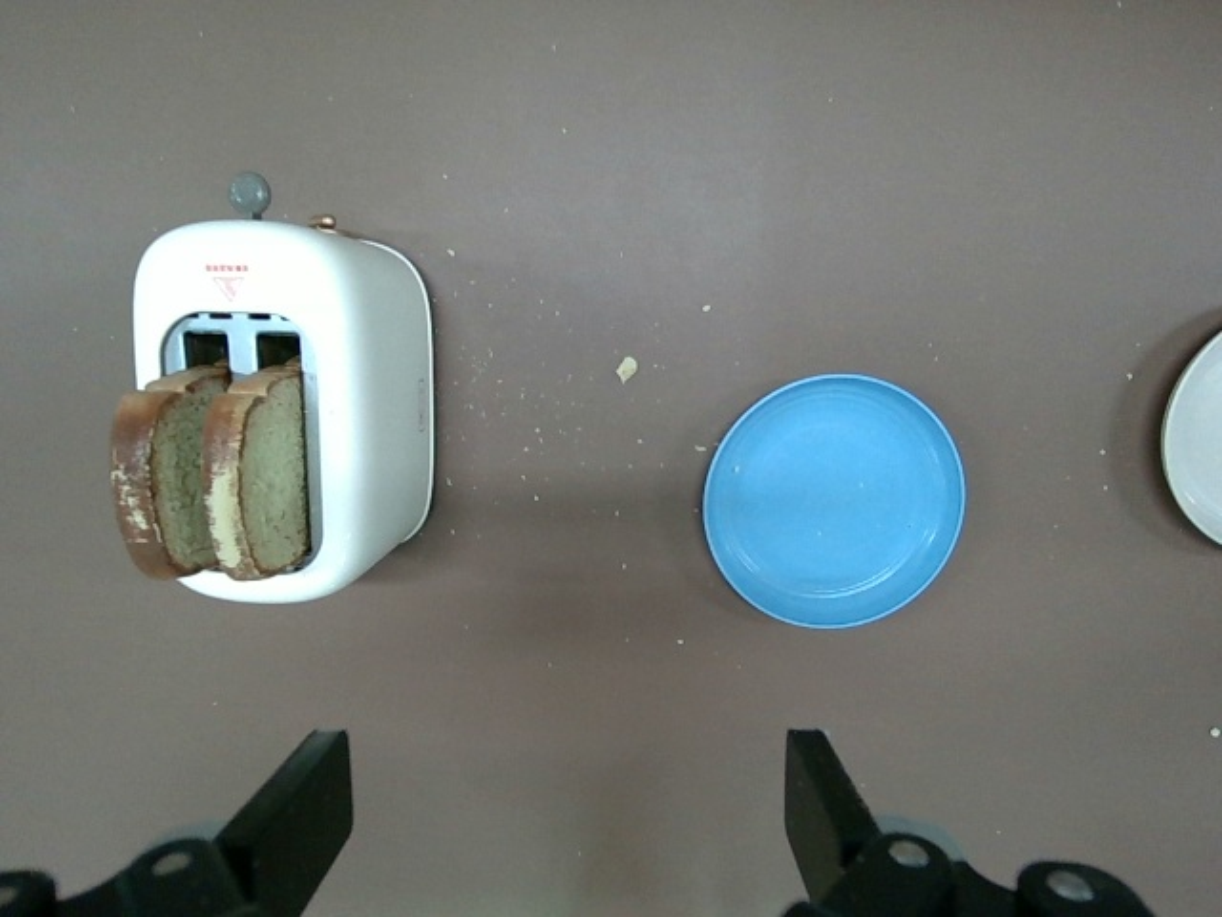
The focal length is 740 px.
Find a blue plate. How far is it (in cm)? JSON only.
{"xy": [833, 488], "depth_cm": 57.5}
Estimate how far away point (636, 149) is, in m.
0.535
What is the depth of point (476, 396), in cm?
57.1
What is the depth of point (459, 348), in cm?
56.4
